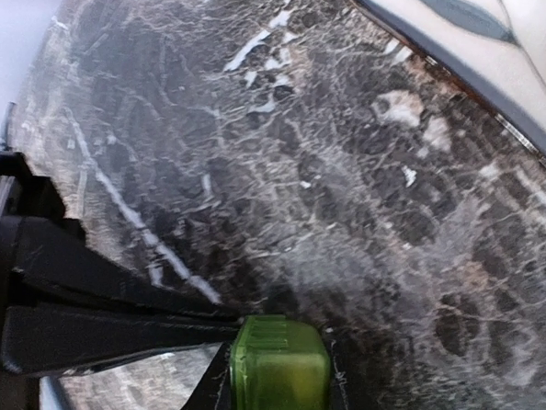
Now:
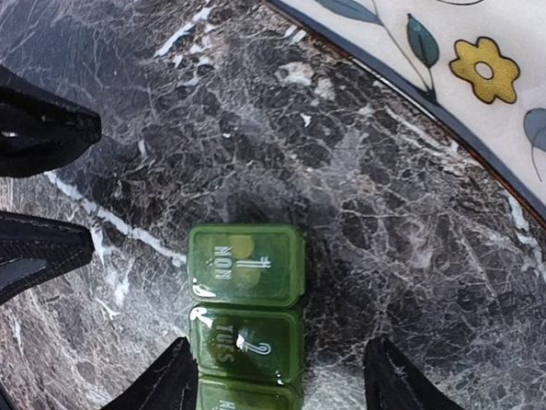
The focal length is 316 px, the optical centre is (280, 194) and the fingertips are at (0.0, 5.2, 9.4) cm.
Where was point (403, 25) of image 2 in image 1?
out of view
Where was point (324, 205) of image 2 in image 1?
[418, 295]
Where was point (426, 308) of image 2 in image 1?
out of view
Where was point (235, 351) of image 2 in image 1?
out of view
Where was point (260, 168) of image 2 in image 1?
[344, 235]
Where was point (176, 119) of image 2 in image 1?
[247, 154]
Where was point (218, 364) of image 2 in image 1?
out of view
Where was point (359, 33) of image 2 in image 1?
[486, 56]
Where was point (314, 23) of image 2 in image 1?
[424, 40]
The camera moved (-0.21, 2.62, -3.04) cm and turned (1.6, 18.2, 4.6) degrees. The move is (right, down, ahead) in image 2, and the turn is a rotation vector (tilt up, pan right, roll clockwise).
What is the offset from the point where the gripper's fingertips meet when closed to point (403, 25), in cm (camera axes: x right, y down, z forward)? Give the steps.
In image 1: out of view, so can't triangulate
Depth: about 11.2 cm
Right of the camera: about 5.2 cm
Down from the camera: about -7.1 cm
Offset = (right, down, depth) - fingertips = (5.2, -7.1, 11.2) - (0.0, 5.2, 9.4) = (5.2, -12.3, 1.8) cm
Between the fingers? no
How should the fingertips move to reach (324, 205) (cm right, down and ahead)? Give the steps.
In image 1: (418, 295)
Lens distortion: significant, but it mostly cancels in the depth
With the camera's turn undone = (418, 295) rotated by (-1.6, -18.2, -4.6) degrees = (318, 289)
Parallax in y = 289 - 205 = 84 px
Pixels from centre = 289 - 194 = 95 px
Depth = (focal length * move down - pixels from centre * move ahead) / parallax = (316 * 2.62 - 95 * (-3.04)) / 84 = (827.92 - (-288.8)) / 84 = 1116.72 / 84 = 13.3 cm
Right of the camera = (x - centre x) * depth / focal length = (324 - 280) * 13.3 / 316 = 1.9 cm
Down from the camera = (y - centre y) * depth / focal length = (205 - 194) * 13.3 / 316 = 0.5 cm
Offset = (right, down, depth) - fingertips = (1.9, 0.5, 13.3) - (0.0, 5.2, 9.4) = (1.9, -4.7, 3.9) cm
Between the fingers? no
